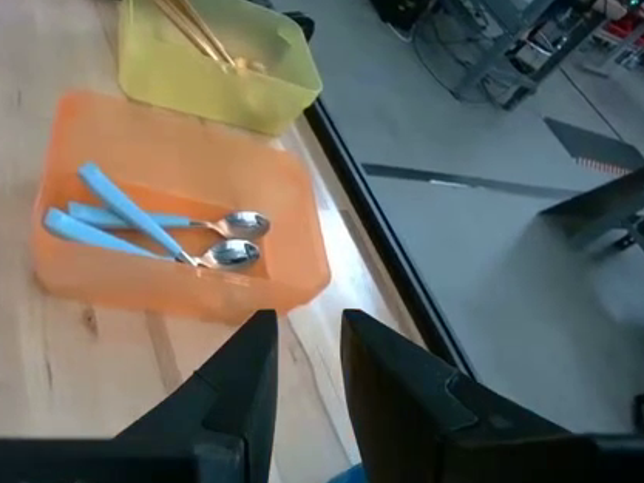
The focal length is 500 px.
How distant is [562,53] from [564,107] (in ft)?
3.530

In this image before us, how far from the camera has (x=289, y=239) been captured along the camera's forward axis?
38.9cm

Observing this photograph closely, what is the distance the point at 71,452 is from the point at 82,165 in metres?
0.338

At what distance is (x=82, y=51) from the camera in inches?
17.34

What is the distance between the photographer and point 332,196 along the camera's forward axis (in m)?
0.509

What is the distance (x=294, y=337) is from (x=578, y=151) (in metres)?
3.980

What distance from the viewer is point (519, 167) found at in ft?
10.261

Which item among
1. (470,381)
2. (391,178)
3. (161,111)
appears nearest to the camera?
(470,381)

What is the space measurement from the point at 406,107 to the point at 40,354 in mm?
2749

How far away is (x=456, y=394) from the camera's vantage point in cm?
7.0

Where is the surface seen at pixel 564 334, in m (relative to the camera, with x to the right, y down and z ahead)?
(1.046, 0.404, 2.279)

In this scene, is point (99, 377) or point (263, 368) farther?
point (99, 377)

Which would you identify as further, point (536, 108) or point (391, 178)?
point (536, 108)

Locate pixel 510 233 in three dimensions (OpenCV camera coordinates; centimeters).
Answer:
(91.7, -3.7, 256.6)

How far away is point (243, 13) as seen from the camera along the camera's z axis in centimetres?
52.5

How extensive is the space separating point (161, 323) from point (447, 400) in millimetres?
287

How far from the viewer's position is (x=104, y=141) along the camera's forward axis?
0.342m

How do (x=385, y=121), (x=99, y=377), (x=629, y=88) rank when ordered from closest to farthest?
(x=99, y=377) → (x=385, y=121) → (x=629, y=88)

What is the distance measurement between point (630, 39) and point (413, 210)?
15.620ft

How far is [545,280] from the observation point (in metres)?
2.480

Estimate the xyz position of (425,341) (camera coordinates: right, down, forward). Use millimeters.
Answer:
(91, 89, 456)

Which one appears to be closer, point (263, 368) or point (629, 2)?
point (263, 368)

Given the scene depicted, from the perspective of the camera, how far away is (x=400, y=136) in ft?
8.499
